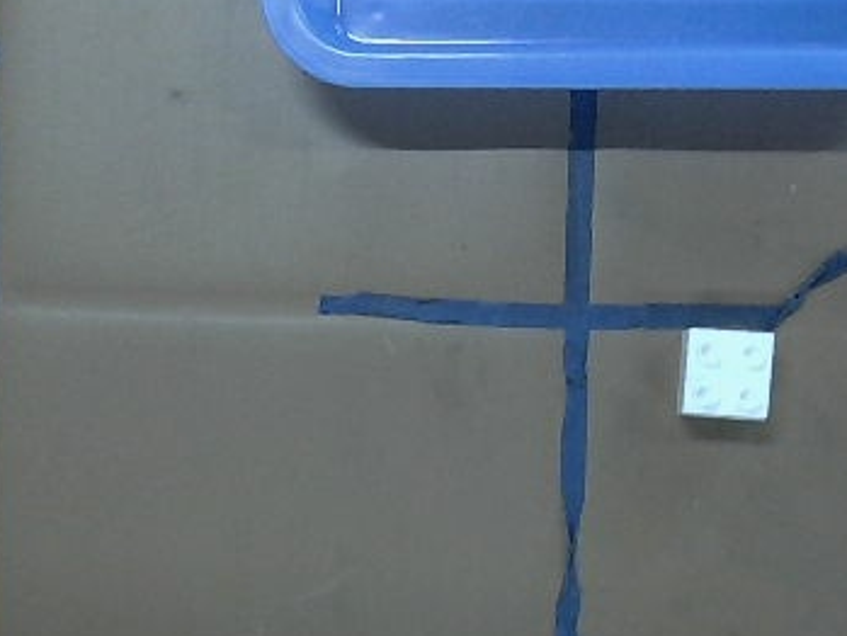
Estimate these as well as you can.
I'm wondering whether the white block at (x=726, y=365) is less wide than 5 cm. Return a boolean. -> True
